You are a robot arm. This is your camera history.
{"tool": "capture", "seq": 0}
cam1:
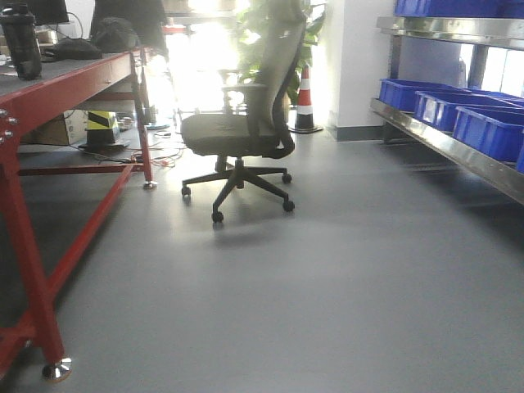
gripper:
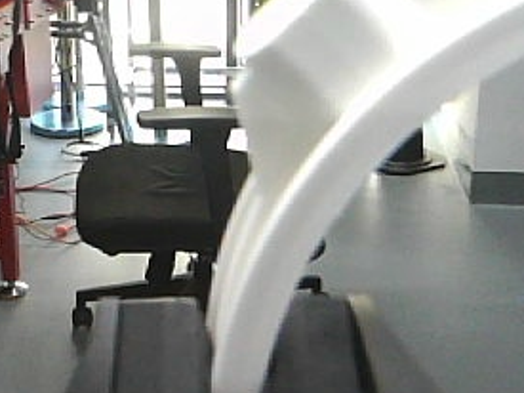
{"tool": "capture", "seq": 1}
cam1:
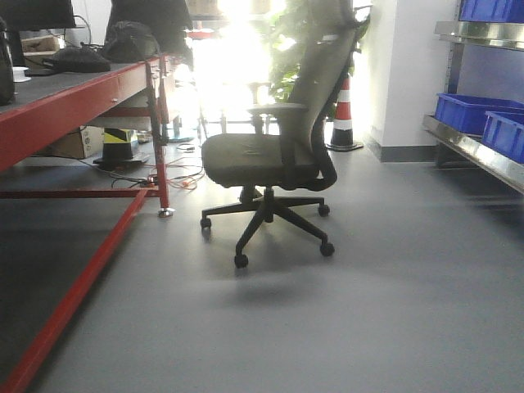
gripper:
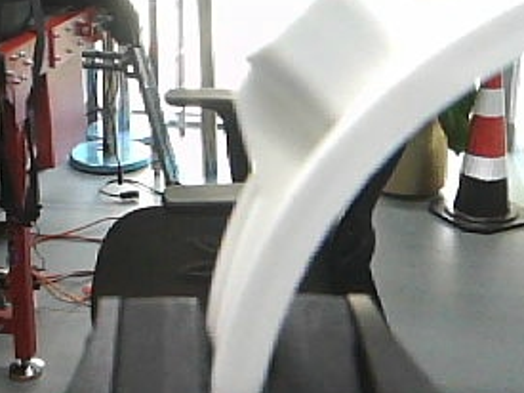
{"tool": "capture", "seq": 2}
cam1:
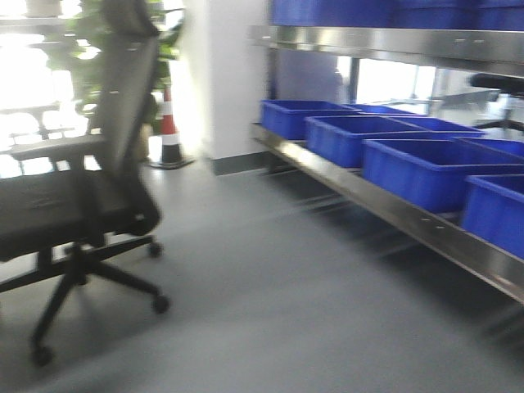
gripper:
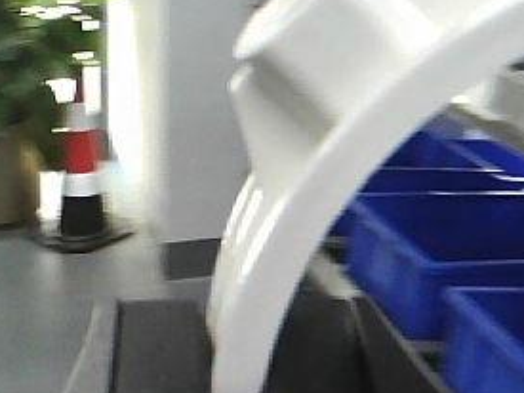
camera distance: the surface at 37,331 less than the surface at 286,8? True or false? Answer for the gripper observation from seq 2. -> False
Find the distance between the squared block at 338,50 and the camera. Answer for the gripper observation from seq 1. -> The depth of the squared block at 338,50 is 8.5 cm.
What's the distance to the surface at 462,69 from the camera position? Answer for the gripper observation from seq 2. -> The distance between the camera and the surface at 462,69 comes out to 8.7 cm.
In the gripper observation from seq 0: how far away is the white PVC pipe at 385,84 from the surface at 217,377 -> The distance from the surface at 217,377 to the white PVC pipe at 385,84 is 3.2 cm.
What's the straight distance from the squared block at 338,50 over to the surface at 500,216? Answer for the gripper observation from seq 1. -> Straight-line distance, the squared block at 338,50 to the surface at 500,216: 303.0 cm.
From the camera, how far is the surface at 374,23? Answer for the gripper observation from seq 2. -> The picture puts the surface at 374,23 at a depth of 9.1 cm.
